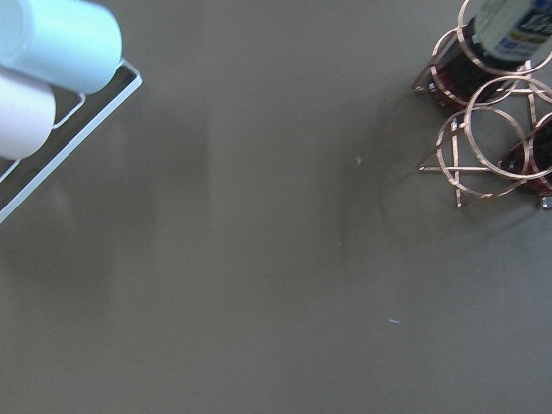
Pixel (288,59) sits 20.0 inches from the camera.
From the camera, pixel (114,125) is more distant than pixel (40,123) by 4.2 inches.
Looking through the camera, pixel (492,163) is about 19.3 inches away.
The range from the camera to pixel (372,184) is 18.9 inches.
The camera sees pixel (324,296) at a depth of 17.8 inches.
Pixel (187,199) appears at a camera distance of 18.4 inches.
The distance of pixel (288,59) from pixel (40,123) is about 10.4 inches.
